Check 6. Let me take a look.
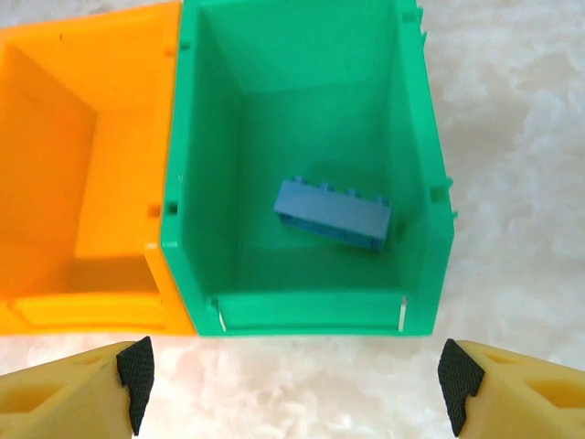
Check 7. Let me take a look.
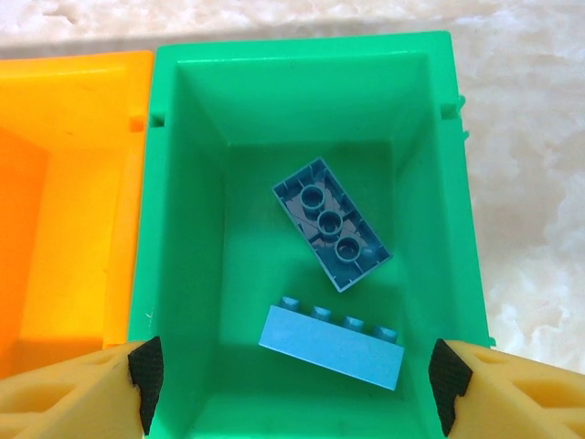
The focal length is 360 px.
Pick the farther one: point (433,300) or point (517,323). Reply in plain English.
Point (517,323) is deeper.
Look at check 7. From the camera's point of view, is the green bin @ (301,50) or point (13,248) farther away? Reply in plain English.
Probably point (13,248).
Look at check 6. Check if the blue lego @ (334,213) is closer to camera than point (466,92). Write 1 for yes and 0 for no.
1
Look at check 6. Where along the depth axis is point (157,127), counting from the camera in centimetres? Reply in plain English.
About 17.7 cm.
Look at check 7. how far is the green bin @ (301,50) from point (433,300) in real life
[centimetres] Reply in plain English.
I get 11.4 cm.
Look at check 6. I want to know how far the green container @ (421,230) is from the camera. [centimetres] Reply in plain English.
I'd estimate 15.5 cm.
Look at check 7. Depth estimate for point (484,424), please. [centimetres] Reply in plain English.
It's roughly 6.9 cm from the lens.
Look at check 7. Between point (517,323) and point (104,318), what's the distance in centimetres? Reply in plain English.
19.6 cm or so.
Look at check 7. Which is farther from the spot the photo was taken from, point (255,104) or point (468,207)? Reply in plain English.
My answer is point (255,104).
